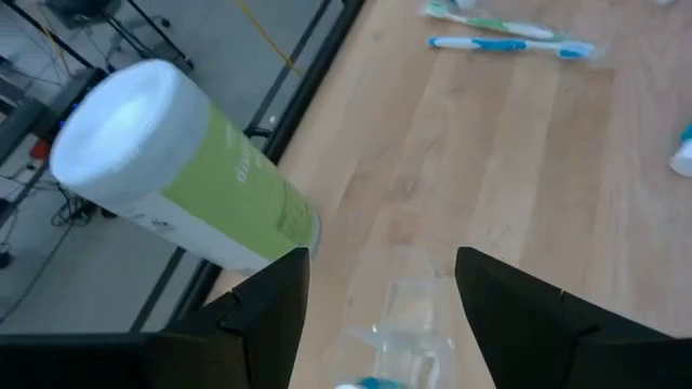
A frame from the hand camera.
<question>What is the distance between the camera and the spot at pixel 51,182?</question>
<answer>It's 222.3 centimetres away.</answer>
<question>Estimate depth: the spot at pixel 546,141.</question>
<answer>33.1 centimetres, roughly.</answer>
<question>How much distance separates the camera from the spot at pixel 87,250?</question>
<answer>The camera is 200.2 centimetres from the spot at pixel 87,250.</answer>
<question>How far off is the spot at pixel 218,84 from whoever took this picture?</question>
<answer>It's 229.7 centimetres away.</answer>
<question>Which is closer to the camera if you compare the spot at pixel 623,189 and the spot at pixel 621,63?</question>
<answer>The spot at pixel 623,189 is in front.</answer>
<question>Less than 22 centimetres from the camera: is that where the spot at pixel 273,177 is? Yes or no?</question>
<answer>No</answer>
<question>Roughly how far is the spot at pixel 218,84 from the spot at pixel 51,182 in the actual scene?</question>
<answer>They're about 123.7 centimetres apart.</answer>
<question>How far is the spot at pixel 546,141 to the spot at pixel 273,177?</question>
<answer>Roughly 25.8 centimetres in a straight line.</answer>
